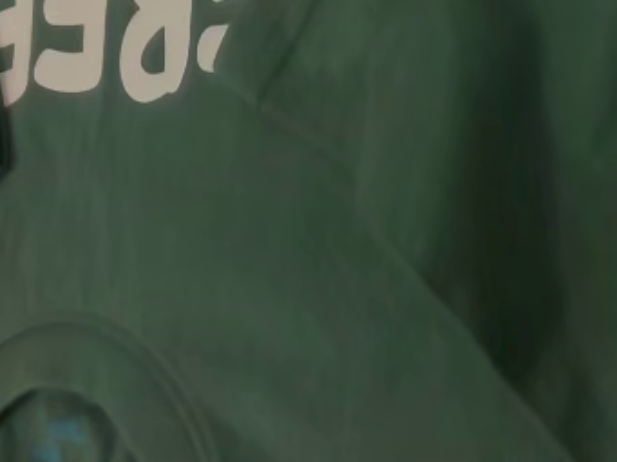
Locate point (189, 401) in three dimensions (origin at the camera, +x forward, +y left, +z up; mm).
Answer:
(297, 32, -45)

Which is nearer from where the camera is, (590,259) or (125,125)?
(590,259)

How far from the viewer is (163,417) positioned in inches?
11.97

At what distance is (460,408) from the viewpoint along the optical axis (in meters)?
0.23

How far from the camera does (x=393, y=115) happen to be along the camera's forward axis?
254 mm

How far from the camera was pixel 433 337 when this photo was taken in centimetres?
24.0

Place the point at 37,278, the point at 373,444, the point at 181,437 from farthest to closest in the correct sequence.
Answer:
the point at 37,278
the point at 181,437
the point at 373,444

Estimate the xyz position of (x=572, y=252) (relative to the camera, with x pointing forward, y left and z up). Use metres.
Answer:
(0.217, -0.053, -0.004)

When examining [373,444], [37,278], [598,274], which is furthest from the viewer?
[37,278]

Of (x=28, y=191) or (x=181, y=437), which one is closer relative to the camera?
(x=181, y=437)

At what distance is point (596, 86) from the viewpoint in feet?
0.71

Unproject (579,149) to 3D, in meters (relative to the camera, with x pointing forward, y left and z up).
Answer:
(0.217, -0.055, 0.016)

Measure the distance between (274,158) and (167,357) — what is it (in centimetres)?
6.5

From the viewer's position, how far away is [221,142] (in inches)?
11.78

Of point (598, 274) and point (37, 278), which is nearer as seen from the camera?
point (598, 274)

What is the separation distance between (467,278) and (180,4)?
0.13 m

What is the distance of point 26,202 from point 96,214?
0.128 feet

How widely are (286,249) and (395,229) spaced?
3.7 cm

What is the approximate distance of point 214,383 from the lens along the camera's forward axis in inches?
11.47

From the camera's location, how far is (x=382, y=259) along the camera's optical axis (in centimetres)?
25.3

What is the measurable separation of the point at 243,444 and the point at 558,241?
4.11 inches

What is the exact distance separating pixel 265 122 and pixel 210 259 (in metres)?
0.04

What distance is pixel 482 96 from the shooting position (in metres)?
0.23
